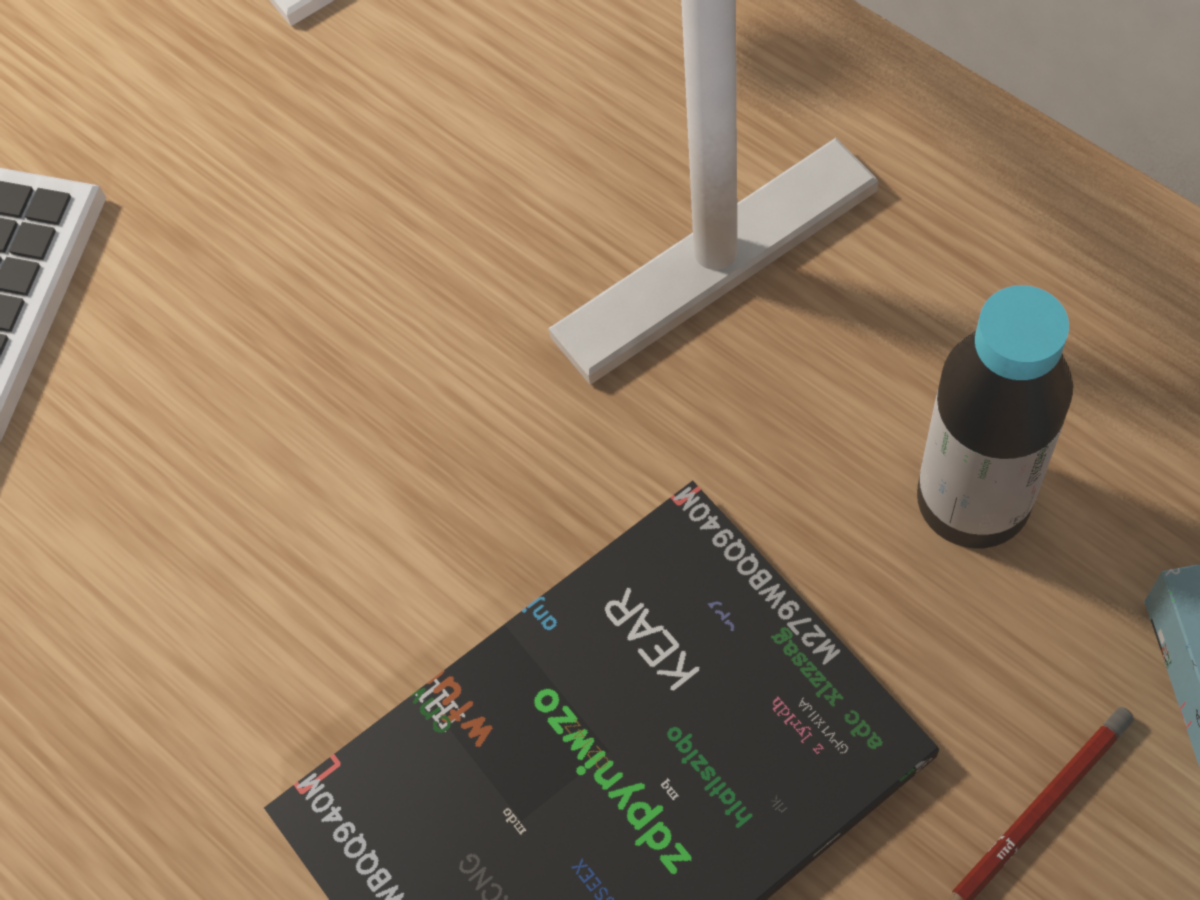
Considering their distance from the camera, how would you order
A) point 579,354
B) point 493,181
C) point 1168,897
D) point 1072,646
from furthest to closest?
point 493,181 → point 579,354 → point 1072,646 → point 1168,897

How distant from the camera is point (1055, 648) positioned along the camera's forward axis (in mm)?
696

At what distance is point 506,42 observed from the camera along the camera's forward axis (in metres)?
0.847

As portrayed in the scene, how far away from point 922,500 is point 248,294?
31.5cm

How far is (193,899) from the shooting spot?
2.227ft

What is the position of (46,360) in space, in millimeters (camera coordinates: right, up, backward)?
(-248, 40, -789)

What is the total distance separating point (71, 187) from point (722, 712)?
0.389 m

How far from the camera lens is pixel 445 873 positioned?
2.178ft

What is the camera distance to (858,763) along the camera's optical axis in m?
0.670

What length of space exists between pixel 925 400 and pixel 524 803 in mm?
241

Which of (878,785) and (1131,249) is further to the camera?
(1131,249)

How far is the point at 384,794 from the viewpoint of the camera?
2.227 feet

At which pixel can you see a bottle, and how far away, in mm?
(996, 420), 621 mm

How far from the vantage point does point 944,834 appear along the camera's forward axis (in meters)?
0.668

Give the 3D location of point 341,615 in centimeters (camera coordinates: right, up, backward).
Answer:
(-10.7, -6.8, -72.5)

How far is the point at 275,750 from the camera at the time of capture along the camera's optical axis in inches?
27.64

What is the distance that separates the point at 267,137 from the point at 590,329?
0.195 m

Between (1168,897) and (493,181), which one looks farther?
(493,181)
